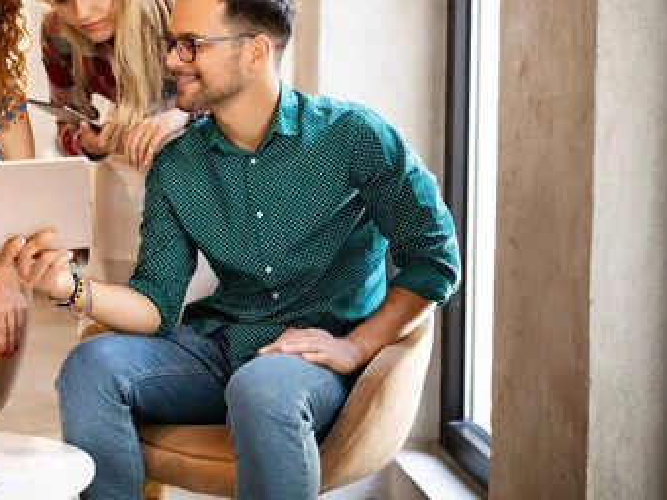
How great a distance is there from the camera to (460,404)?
10.1 feet

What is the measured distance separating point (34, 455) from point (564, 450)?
889mm

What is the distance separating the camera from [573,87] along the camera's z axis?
1619 mm

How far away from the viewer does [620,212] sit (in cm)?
157

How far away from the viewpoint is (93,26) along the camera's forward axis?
249cm

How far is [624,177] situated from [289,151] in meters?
0.79

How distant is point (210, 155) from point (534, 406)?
0.85 m

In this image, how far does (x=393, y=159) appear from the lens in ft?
6.99

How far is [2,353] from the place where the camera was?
2234 millimetres

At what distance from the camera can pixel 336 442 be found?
1.98m

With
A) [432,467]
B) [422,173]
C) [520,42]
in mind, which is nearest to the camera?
[520,42]

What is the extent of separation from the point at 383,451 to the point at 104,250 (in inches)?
39.6

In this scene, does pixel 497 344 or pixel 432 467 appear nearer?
pixel 497 344

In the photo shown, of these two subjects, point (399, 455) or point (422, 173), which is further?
point (399, 455)

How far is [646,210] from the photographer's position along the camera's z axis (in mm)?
1582

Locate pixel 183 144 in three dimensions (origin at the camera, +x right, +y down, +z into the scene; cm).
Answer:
(-32, -23, 225)

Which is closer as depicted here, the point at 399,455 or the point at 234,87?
the point at 234,87

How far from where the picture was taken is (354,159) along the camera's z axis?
2147 millimetres

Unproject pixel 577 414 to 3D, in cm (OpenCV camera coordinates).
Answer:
(37, 25, 164)

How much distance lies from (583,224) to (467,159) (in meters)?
1.44

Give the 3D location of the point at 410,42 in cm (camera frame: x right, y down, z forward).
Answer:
(23, -61, 307)

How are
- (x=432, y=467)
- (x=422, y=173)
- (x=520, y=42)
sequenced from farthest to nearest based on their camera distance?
(x=432, y=467) > (x=422, y=173) > (x=520, y=42)

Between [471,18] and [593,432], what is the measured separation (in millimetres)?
1653
